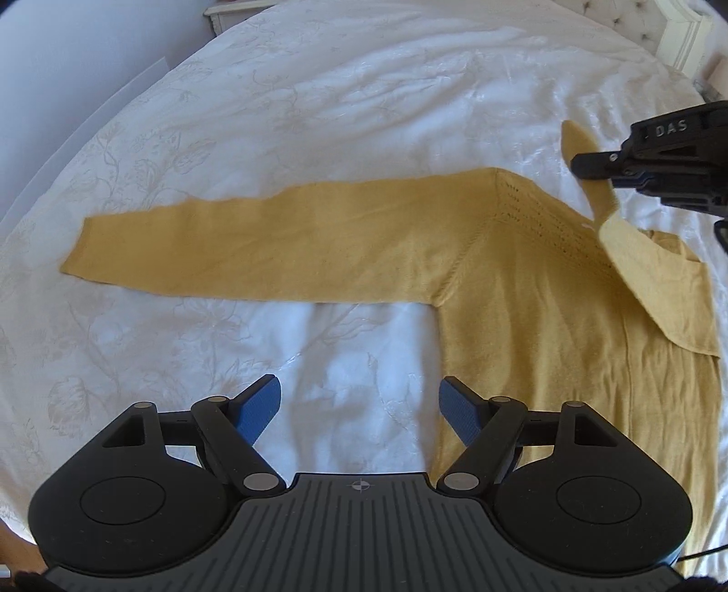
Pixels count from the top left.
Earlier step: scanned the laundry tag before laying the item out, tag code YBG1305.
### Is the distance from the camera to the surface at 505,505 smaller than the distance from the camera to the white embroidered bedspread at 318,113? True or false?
True

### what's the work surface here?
It's a bed with a white patterned bedspread.

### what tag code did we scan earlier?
YBG1305

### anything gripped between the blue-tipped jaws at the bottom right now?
No, the blue-tipped jaws are open with nothing gripped between them.

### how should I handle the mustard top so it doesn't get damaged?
Grip lightly, fold slowly, don't stretch the fabric.

